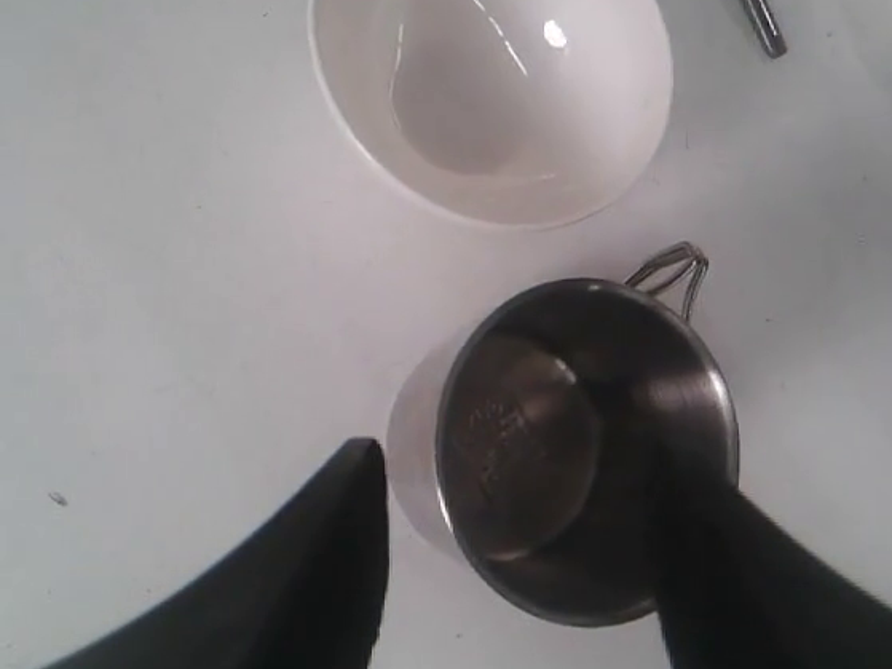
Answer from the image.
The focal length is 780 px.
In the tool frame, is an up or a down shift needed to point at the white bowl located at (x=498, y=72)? Up.
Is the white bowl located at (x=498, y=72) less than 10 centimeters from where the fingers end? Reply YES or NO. NO.
